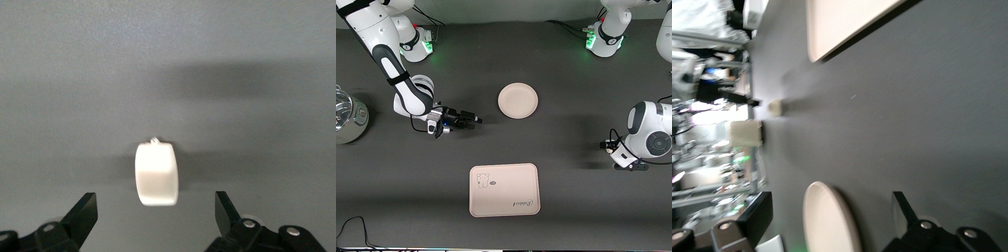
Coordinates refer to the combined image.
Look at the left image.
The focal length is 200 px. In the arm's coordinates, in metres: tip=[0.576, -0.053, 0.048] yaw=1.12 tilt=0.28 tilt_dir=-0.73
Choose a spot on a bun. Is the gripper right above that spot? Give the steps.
Bun: pixel (156, 173)
Going straight down, the gripper lands at: (161, 182)
Offset right in the image ≈ -0.005 m
Offset up in the image ≈ 0.010 m
Image right, in the arm's axes = (cos(yaw), sin(yaw)) = (cos(1.12), sin(1.12)) = (0.436, 0.900)
Image up, in the arm's axes = (-sin(yaw), cos(yaw)) = (-0.900, 0.436)
Move = offset right * image right + offset up * image up = -0.005 * (0.436, 0.900) + 0.010 * (-0.900, 0.436) = (-0.011, 0.000) m
Goal = tip + move = (0.576, -0.053) + (-0.011, 0.000) = (0.565, -0.053) m
Distance to move = sqrt((-0.011)^2 + 0.000^2) = 0.011 m
Lined up (within 0.02 m)? 0.011 < 0.02, so yes
